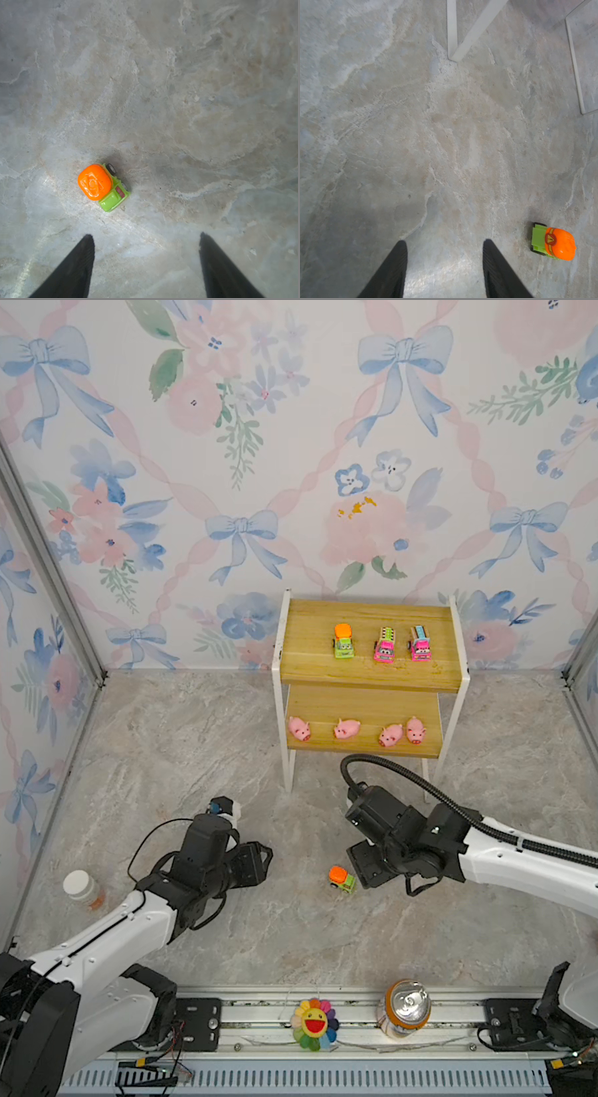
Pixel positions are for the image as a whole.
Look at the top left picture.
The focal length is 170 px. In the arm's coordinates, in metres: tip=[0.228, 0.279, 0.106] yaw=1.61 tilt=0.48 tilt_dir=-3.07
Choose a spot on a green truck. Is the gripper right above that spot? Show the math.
Green truck: pixel (102, 187)
Where the gripper would land: (146, 198)
Gap right in the picture ≈ -0.039 m
Gap up in the picture ≈ 0.019 m
Picture right, in the arm's axes = (cos(yaw), sin(yaw)) = (cos(1.61), sin(1.61)) = (-0.039, 0.999)
Picture up, in the arm's axes = (-sin(yaw), cos(yaw)) = (-0.999, -0.039)
Move = gap right · picture right + gap up · picture up = -0.039 · (-0.039, 0.999) + 0.019 · (-0.999, -0.039) = (-0.017, -0.040) m
New position = tip + move = (0.228, 0.279) + (-0.017, -0.040) = (0.211, 0.239) m
Distance to move = √((-0.017)² + (-0.040)²) = 0.043 m
Lined up (within 0.02 m)? 0.043 ≥ 0.02, so no
